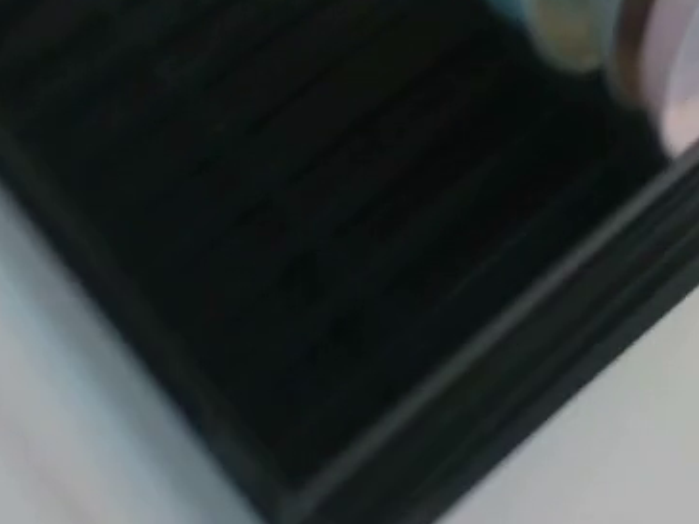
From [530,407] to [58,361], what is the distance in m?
0.19

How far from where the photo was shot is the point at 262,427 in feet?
1.37

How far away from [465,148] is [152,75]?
13.7 centimetres

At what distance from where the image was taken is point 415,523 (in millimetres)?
403

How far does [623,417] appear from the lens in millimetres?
423

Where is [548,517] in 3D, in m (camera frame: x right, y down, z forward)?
(0.071, 0.092, 0.415)

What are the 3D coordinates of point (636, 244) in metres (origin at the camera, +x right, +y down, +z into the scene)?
(0.104, -0.006, 0.416)

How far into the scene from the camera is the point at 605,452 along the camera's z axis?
420mm

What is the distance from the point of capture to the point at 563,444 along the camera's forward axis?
1.386ft

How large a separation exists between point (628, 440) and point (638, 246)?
0.07m

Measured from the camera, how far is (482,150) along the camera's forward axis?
45.1 centimetres

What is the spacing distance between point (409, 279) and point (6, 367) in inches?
6.55

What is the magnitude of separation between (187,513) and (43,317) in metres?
0.10

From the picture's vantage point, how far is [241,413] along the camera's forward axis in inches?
16.53

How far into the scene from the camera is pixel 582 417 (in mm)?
424

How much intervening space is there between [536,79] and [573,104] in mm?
19

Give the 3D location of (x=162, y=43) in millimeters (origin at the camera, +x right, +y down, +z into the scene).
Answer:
(-79, -93, 499)

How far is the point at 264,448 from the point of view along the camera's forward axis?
41.2 centimetres
